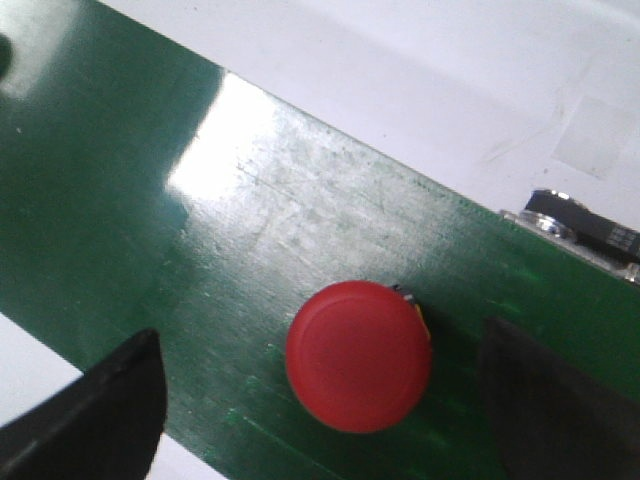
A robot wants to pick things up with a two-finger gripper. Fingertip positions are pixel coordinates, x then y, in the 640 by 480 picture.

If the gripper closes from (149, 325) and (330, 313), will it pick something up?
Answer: No

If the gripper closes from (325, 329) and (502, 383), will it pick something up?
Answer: No

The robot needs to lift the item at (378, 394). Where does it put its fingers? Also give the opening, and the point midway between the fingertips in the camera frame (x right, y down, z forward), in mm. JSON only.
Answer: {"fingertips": [[280, 294], [448, 400]], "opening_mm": 63, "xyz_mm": [14, 38, 159]}

